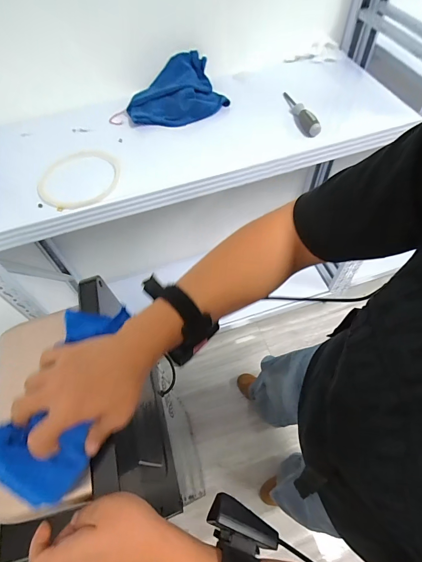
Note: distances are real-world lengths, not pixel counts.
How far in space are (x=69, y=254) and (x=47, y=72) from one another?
0.605m

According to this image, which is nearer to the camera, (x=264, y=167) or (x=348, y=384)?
(x=348, y=384)

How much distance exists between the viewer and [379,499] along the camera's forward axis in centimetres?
26.4

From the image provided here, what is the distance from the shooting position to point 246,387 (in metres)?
1.272

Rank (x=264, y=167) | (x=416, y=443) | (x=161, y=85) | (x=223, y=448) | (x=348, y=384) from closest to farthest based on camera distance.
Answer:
(x=416, y=443)
(x=348, y=384)
(x=264, y=167)
(x=161, y=85)
(x=223, y=448)

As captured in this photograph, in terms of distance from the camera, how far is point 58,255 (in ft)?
4.161

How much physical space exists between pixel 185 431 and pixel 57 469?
1027 millimetres

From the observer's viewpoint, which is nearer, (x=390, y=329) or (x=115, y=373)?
(x=390, y=329)

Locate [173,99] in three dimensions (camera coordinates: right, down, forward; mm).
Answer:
(-98, -454, 843)

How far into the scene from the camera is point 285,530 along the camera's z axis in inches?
38.91

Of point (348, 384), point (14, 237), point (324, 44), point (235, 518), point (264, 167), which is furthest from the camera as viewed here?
point (324, 44)

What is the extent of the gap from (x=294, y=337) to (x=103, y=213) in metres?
1.058

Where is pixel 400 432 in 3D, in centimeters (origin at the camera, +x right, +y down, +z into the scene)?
(15.9, 12.9, 25.2)

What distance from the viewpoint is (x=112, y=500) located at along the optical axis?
0.874 ft

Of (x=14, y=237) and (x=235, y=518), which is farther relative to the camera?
(x=14, y=237)

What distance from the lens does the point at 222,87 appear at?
2.858 ft

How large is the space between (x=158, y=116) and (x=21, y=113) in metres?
0.625

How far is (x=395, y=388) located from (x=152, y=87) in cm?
89.6

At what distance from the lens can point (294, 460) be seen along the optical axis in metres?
1.021

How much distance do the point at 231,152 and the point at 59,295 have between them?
88.4cm

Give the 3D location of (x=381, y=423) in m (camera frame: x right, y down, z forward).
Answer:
(0.157, 0.133, 0.277)

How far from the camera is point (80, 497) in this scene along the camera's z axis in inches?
11.92

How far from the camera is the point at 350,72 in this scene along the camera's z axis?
0.977 meters
